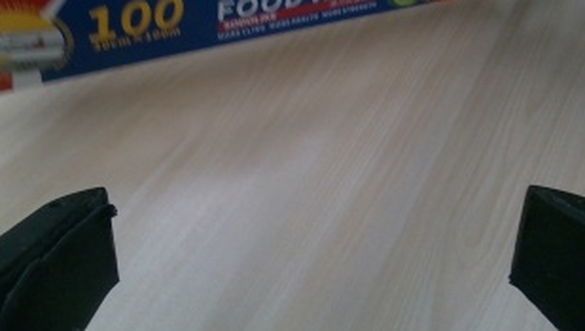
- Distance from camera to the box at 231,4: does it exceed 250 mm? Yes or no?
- No
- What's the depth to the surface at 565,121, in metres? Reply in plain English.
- The estimated depth of the surface at 565,121 from the camera is 0.268 m.
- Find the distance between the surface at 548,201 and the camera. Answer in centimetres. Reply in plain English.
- The distance between the lens and the surface at 548,201 is 8.3 cm.
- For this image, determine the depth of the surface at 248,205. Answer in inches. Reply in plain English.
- The distance from the camera to the surface at 248,205 is 8.2 in.
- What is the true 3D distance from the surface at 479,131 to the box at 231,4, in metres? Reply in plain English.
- A string stretched from the surface at 479,131 to the box at 231,4 would measure 0.165 m.
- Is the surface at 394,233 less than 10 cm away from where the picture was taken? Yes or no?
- No
